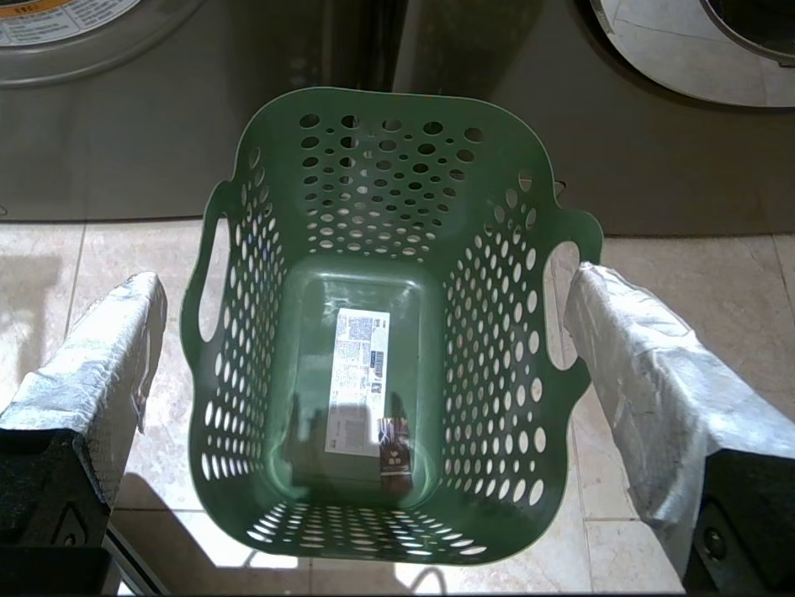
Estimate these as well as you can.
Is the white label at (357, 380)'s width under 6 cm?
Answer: No.
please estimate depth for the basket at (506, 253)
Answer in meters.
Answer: 0.531 m.
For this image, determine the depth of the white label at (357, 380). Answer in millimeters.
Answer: 721 mm.
